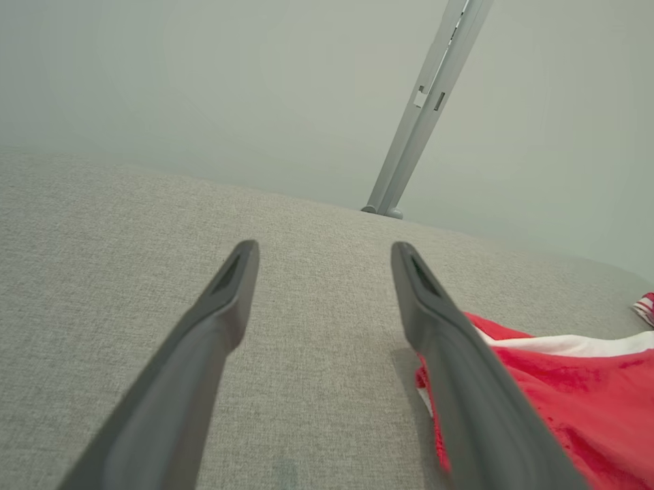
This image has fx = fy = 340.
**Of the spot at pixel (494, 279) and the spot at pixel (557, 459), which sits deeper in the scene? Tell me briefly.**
The spot at pixel (494, 279) is more distant.

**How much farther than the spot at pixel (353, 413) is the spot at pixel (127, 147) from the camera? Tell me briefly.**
Something like 42.0 cm.

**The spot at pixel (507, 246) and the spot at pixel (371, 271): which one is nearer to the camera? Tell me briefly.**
Should be the spot at pixel (371, 271).

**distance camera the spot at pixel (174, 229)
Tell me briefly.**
The camera is 27.6 cm from the spot at pixel (174, 229).

